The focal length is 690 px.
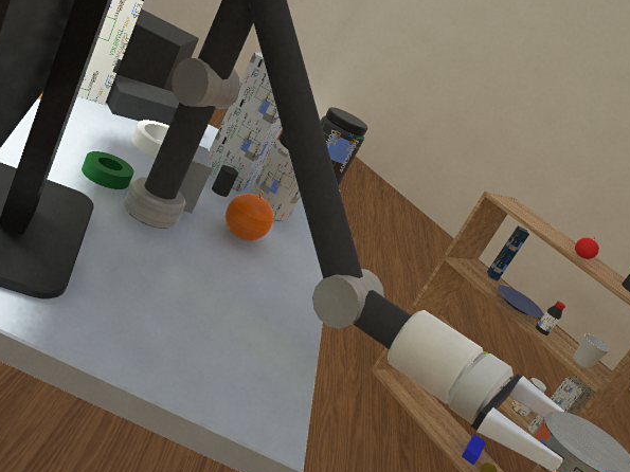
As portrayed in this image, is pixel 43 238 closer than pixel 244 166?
Yes

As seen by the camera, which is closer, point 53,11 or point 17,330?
point 53,11

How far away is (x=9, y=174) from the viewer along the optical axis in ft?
2.473

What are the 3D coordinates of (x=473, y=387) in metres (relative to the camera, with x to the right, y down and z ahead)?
(0.140, 0.134, 0.617)

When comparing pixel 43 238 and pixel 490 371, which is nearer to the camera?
pixel 490 371

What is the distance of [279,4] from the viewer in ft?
2.351

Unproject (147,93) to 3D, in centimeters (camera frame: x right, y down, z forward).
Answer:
(-27.5, -23.4, 112.6)

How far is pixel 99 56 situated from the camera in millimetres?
1060

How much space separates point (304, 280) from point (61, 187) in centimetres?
31.9

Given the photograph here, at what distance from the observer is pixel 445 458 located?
244.4 centimetres

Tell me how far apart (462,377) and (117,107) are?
71.9cm

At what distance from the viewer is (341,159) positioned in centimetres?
115.4

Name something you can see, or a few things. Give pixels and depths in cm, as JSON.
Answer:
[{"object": "can", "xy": [586, 455], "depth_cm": 57.7}, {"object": "cylinder", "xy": [225, 181], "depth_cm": 99.9}, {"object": "box", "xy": [248, 127], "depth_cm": 102.1}]

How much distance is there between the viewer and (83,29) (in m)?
0.587

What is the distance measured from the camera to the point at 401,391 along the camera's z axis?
2.673 meters

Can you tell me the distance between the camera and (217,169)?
1052mm

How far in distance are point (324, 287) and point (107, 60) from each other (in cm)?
59.7

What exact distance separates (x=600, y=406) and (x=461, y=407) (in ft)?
5.859
